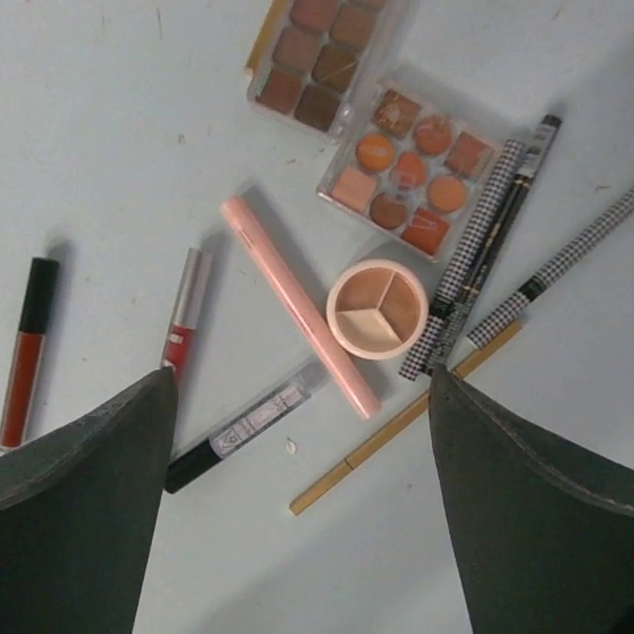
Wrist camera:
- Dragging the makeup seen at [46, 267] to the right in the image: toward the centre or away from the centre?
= toward the centre
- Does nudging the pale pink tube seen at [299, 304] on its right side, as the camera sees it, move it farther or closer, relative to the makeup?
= closer
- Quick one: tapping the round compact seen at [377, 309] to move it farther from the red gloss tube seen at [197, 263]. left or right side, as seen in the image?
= left
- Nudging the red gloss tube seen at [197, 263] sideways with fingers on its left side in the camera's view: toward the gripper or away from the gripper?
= toward the gripper
